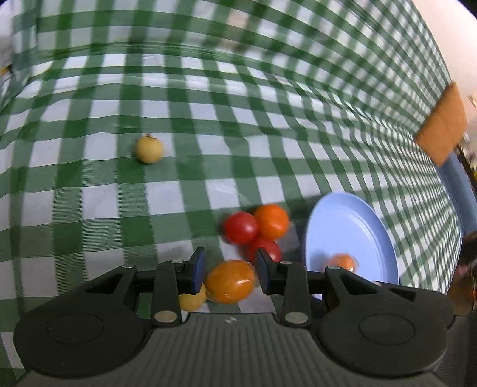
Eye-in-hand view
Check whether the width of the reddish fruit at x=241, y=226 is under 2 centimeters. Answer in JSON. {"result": false}
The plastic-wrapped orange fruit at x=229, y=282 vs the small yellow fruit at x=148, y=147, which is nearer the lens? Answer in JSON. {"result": "plastic-wrapped orange fruit"}
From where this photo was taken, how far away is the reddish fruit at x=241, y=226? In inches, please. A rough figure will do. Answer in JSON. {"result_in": 8}
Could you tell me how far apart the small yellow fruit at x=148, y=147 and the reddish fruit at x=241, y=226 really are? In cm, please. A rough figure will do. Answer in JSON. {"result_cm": 11}
